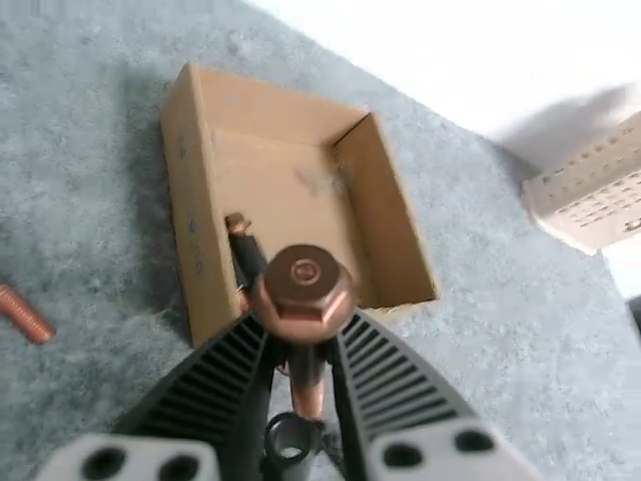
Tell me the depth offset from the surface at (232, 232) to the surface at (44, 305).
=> Around -60 millimetres
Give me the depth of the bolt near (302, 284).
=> Around 95 millimetres
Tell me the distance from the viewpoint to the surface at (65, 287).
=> Around 222 millimetres
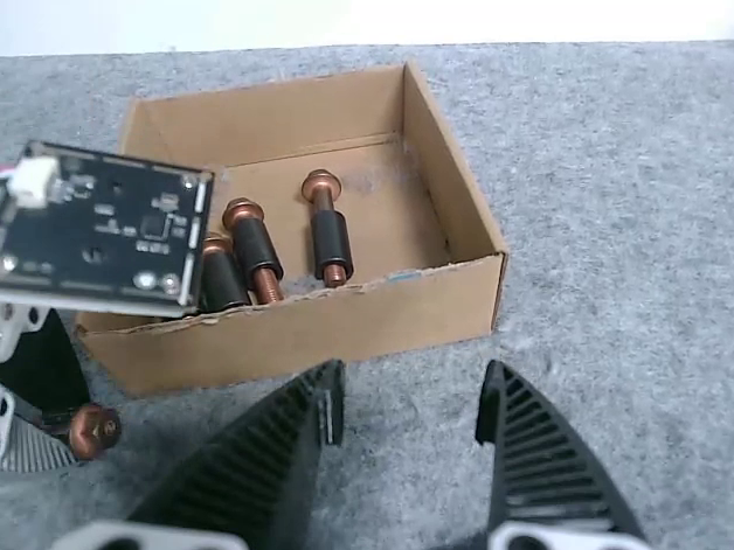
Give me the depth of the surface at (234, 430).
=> Around 98 millimetres
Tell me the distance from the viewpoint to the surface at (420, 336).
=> Around 221 millimetres
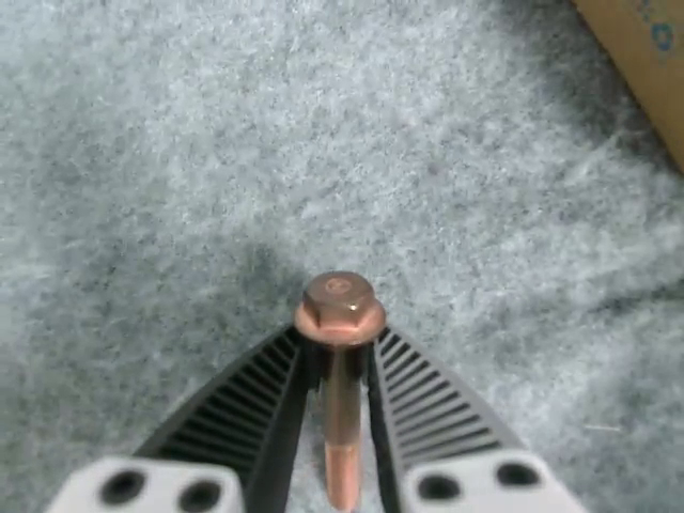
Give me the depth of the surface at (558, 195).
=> Around 164 millimetres
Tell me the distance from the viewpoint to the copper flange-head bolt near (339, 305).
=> Around 111 millimetres
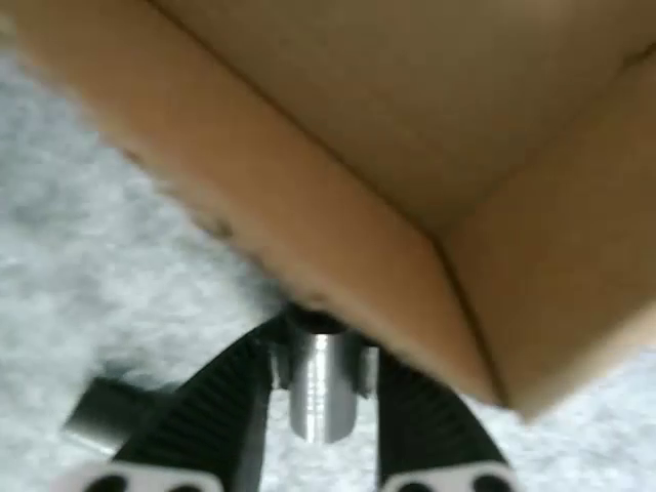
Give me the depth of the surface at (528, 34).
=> Around 81 millimetres
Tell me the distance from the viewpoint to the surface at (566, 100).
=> Around 85 millimetres
